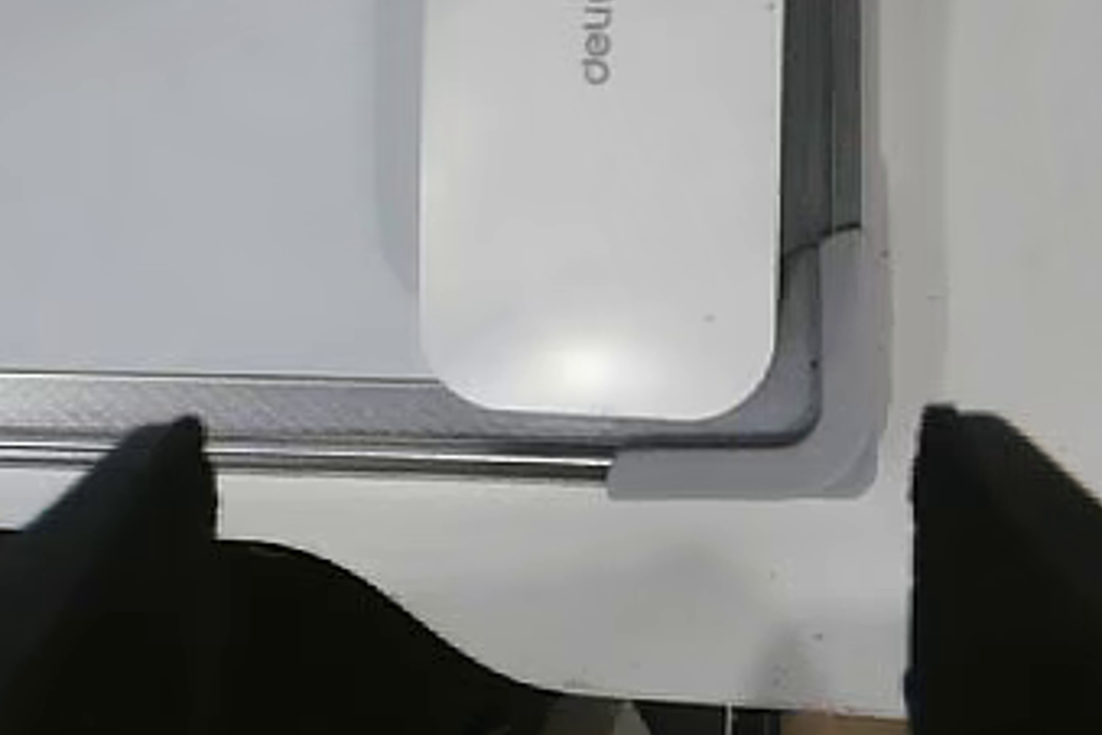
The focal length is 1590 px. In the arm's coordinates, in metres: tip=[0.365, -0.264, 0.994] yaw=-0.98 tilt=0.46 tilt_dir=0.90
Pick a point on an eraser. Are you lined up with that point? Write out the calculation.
Eraser: pixel (603, 37)
Going straight down, the gripper lands at: (667, 350)
Error right in the image ≈ -0.011 m
Error up in the image ≈ 0.052 m
Image right, in the arm's axes = (cos(yaw), sin(yaw)) = (cos(-0.98), sin(-0.98)) = (0.557, -0.830)
Image up, in the arm's axes = (-sin(yaw), cos(yaw)) = (0.830, 0.557)
Move = error right × image right + error up × image up = -0.011 × (0.557, -0.830) + 0.052 × (0.830, 0.557) = (0.037, 0.038) m
New position = tip + move = (0.365, -0.264) + (0.037, 0.038) = (0.402, -0.226) m
Length of the move = √(0.037² + 0.038²) = 0.053 m
Lined up (within 0.02 m)? 0.053 ≥ 0.02, so no
